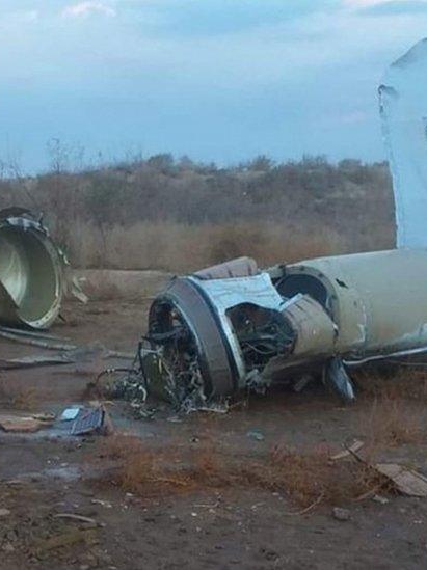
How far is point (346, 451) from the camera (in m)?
8.168
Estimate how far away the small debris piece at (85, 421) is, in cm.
919.5
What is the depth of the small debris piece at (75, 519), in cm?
666.0
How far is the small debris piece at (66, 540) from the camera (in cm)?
631.2
